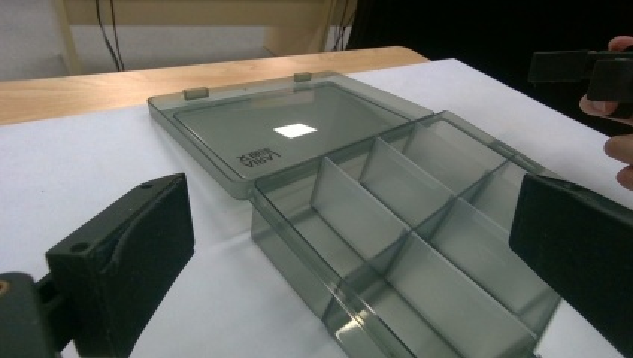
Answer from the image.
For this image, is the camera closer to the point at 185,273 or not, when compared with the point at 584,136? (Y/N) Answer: Y.
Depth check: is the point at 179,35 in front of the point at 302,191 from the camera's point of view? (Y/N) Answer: N.
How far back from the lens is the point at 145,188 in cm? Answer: 7.9
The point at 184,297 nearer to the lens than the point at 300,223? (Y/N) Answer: Y.
